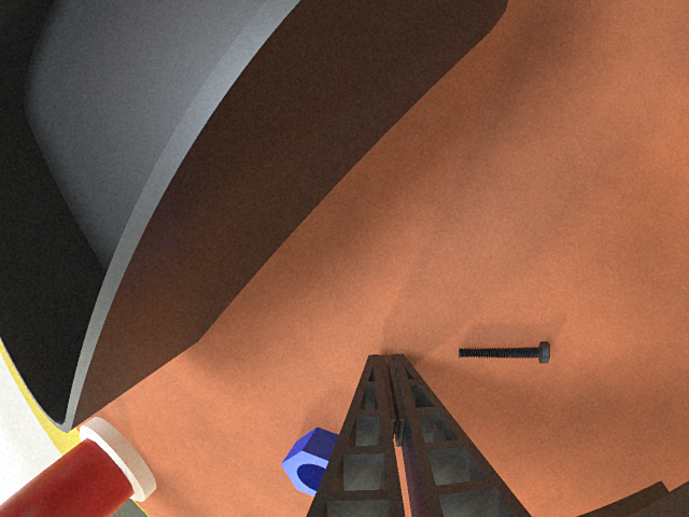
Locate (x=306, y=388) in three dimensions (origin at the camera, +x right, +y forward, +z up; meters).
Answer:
(-0.016, 0.144, -0.056)

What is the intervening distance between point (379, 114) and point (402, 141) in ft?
0.07

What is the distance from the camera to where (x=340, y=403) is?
0.459 feet

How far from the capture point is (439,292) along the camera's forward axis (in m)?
0.11

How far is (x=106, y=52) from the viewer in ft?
0.43

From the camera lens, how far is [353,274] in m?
0.12

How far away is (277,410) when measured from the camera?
0.15 meters

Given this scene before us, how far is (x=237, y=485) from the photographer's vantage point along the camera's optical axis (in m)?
0.19

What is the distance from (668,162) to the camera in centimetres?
7.6

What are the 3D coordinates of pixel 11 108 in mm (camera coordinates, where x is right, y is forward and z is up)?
(-252, 164, 114)

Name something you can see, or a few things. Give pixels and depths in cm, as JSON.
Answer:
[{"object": "bin", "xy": [209, 179], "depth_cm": 4.8}, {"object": "bolt", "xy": [510, 352], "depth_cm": 10.6}, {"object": "nut", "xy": [309, 452], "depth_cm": 13.2}]

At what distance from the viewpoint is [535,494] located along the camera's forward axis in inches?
4.78

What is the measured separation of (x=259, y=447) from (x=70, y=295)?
0.13 meters

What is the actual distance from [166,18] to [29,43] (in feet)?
0.55

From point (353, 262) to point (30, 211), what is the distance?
0.623 ft

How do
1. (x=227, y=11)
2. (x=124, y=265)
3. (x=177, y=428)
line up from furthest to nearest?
(x=177, y=428), (x=227, y=11), (x=124, y=265)

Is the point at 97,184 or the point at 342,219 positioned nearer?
the point at 342,219

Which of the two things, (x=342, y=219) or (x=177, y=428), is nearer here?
(x=342, y=219)
